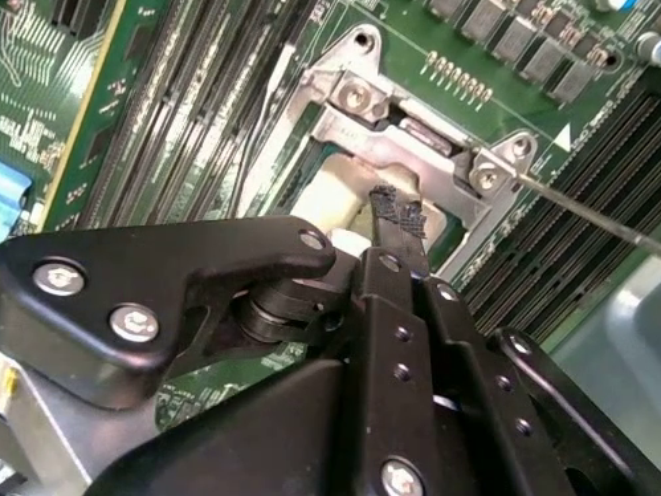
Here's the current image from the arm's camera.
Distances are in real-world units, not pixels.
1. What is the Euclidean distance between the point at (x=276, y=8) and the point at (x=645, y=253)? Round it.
14 cm.
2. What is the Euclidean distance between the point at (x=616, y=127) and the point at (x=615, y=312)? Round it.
7 cm.
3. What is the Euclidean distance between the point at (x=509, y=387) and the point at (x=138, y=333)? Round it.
6 cm.
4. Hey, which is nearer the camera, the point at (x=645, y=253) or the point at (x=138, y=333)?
The point at (x=138, y=333).
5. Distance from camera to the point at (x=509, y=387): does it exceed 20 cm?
No.
